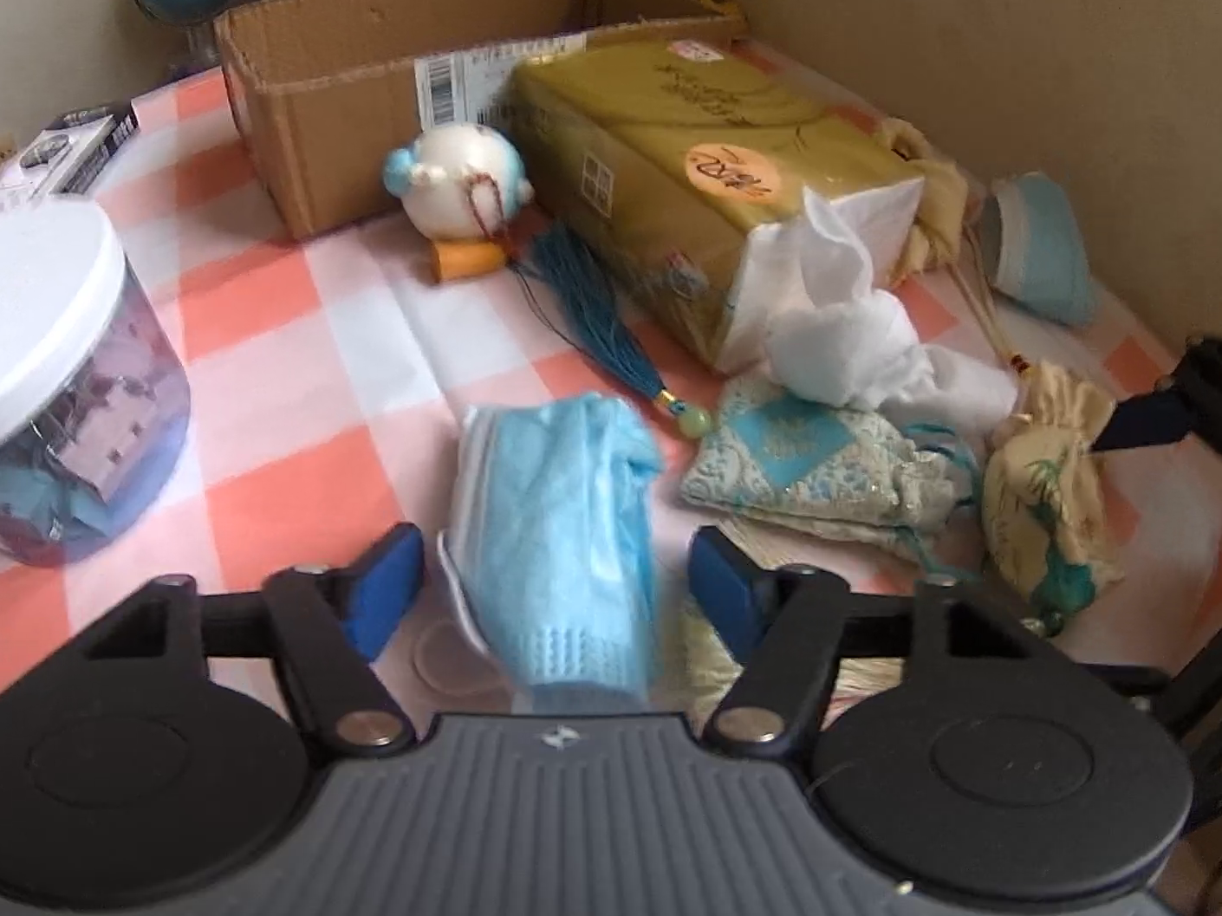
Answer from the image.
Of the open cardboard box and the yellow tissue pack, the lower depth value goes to the yellow tissue pack.
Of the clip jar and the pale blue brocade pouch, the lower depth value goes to the clip jar.
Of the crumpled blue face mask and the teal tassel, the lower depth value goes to the crumpled blue face mask.
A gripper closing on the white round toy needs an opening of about 4.6 cm.
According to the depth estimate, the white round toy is 21.3 cm from the camera.
